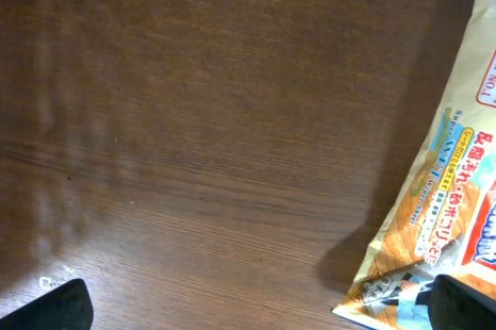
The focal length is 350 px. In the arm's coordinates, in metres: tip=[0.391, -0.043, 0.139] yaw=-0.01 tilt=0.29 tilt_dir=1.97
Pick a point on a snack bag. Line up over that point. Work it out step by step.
Snack bag: at (492, 221)
Where the gripper would land: (287, 184)
Offset right in the picture: about 0.117 m
Offset up in the picture: about -0.010 m
Picture right, in the arm's axes = (cos(yaw), sin(yaw)) = (cos(-0.01), sin(-0.01)) = (1.000, -0.010)
Picture up, in the arm's axes = (-sin(yaw), cos(yaw)) = (0.010, 1.000)
Move = offset right * picture right + offset up * picture up = 0.117 * (1.000, -0.010) + (-0.010) * (0.010, 1.000) = (0.117, -0.011) m
New position = tip + move = (0.391, -0.043) + (0.117, -0.011) = (0.508, -0.054) m
Distance to move = sqrt(0.117^2 + (-0.011)^2) = 0.118 m
Already lined up (within 0.02 m)? 0.118 >= 0.02, so no
